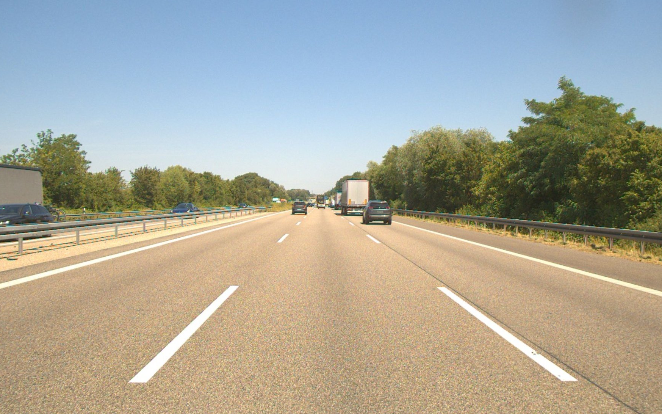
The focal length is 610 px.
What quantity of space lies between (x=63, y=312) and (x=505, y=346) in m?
5.79

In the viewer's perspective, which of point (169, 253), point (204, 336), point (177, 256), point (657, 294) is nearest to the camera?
point (204, 336)

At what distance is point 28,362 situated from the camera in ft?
19.1

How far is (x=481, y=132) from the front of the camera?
231ft

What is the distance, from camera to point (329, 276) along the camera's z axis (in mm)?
12425

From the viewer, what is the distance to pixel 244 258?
1621 cm

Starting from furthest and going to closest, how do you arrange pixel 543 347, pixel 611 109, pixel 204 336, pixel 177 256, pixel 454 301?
pixel 611 109 > pixel 177 256 > pixel 454 301 > pixel 204 336 > pixel 543 347

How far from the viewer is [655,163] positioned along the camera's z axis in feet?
85.5

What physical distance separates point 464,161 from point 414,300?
47.8 meters

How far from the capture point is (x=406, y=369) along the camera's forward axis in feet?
18.9

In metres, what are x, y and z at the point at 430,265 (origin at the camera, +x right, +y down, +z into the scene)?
(2.44, 1.36, 15.03)

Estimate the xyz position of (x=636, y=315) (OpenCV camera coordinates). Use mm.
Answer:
(4270, 1439, 8533)

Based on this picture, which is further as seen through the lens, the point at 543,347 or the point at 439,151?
the point at 439,151

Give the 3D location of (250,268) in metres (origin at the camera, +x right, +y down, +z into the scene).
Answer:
(-1.84, 1.33, 14.03)

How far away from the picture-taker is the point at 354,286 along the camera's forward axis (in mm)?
11204

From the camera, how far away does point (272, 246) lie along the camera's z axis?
2028 cm

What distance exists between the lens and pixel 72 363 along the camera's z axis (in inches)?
228

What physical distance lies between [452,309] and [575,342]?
2276 mm

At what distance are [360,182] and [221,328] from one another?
6211cm

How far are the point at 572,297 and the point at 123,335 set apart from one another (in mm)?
7125

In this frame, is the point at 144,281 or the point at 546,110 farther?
the point at 546,110

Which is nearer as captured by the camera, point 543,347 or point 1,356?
point 1,356

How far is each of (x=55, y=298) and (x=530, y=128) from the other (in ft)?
108
